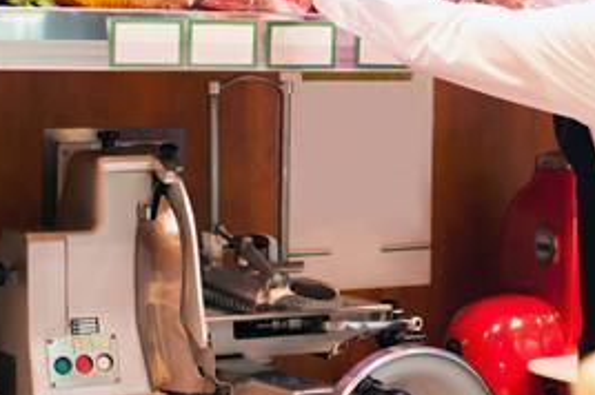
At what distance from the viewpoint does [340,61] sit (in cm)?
353

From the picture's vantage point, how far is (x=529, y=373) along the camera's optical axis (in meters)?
4.04

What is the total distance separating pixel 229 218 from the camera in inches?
164

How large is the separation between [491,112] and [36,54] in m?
1.54

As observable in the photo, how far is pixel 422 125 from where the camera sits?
171 inches

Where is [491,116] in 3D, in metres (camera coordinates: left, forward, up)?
(-0.48, 4.46, 0.20)

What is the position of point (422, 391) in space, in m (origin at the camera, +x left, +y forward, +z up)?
(-0.24, 3.41, -0.36)

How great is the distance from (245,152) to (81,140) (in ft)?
1.43

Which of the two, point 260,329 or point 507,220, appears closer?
point 260,329

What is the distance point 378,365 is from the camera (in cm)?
329

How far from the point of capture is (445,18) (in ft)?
10.0

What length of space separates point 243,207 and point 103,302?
25.8 inches

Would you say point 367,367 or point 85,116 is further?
point 85,116

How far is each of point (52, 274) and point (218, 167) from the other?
662 mm

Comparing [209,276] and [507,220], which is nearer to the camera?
[209,276]

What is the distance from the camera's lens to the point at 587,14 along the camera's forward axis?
299 centimetres

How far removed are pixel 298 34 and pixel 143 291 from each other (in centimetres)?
59

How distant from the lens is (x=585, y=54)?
9.82 feet

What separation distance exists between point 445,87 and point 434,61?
1305 millimetres

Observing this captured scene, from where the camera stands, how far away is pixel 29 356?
3.53m

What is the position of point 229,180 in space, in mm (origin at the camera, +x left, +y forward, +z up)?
(153, 4139, 38)
